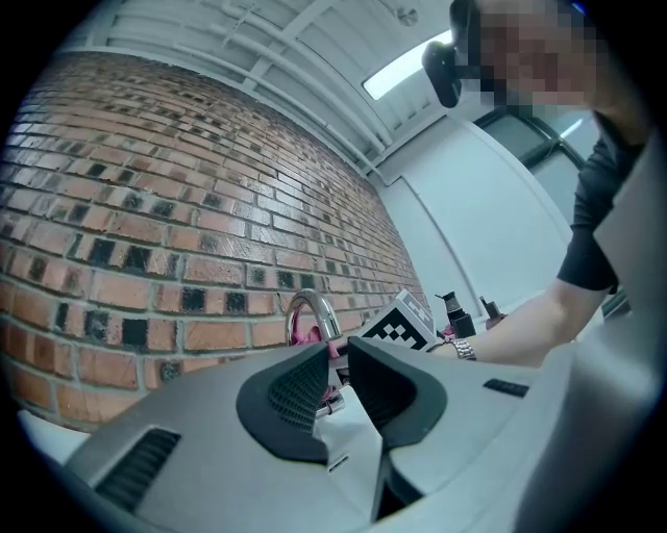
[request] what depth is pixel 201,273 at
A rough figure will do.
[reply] roughly 0.24 m
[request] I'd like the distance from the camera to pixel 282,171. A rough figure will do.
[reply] roughly 0.57 m
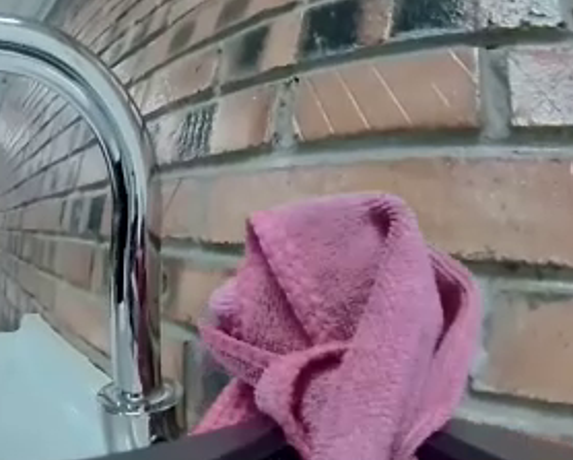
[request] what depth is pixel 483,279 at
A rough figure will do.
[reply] roughly 0.12 m
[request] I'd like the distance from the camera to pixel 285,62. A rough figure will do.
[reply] roughly 0.21 m
